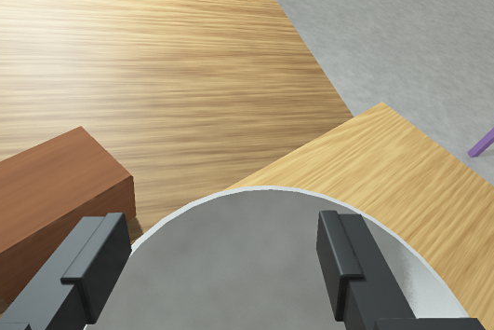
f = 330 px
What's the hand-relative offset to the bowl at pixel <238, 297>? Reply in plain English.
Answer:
It's 0.2 cm to the right, 9.4 cm down and 5.7 cm forward.
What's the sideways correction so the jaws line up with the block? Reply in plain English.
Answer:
Approximately 10.8 cm to the left.
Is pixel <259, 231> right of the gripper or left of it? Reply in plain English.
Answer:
My answer: right.
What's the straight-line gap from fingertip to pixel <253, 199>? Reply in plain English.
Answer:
approx 7.7 cm
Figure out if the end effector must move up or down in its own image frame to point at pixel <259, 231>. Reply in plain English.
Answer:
It has to go down to point at pixel <259, 231>.
